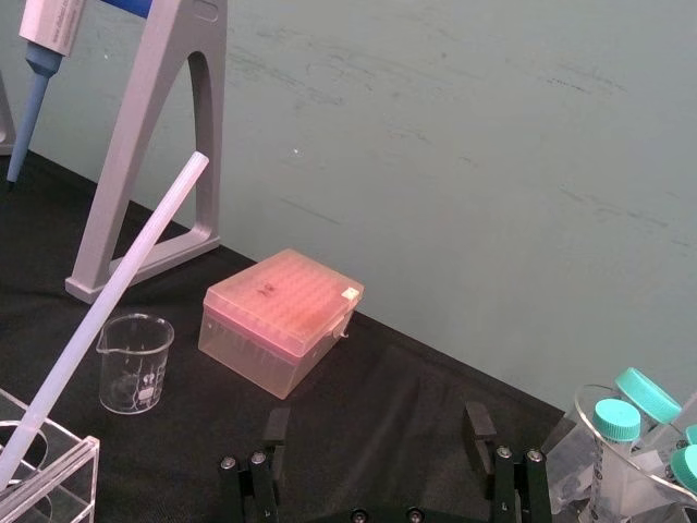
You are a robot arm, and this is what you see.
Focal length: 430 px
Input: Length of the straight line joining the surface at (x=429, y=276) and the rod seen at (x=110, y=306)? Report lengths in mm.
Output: approximately 576 mm
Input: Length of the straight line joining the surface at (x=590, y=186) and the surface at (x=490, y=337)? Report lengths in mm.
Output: approximately 271 mm
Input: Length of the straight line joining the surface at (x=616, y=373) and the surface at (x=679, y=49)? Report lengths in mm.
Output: approximately 447 mm
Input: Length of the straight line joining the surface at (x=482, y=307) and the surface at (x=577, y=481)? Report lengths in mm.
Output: approximately 453 mm
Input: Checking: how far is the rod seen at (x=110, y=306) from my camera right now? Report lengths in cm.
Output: approximately 16.2 cm
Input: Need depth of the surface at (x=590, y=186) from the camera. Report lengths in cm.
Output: approximately 58.3 cm
